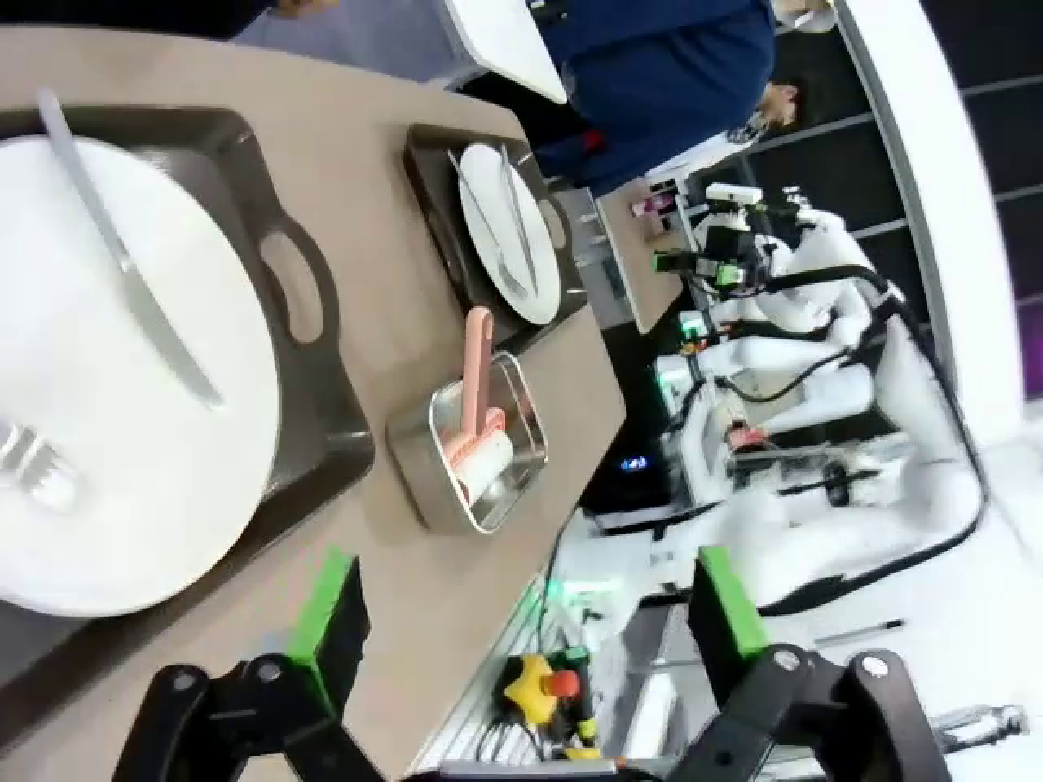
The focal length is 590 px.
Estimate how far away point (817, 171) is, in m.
3.94
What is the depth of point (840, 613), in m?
2.75
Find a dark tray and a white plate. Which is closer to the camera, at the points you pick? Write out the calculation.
Dark tray: pixel (429, 166), depth ≈ 63.5 cm
White plate: pixel (175, 471), depth ≈ 28.7 cm
Compare the depths: 28.7 < 63.5
Closer to the camera: white plate
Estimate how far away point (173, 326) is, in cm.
30.3
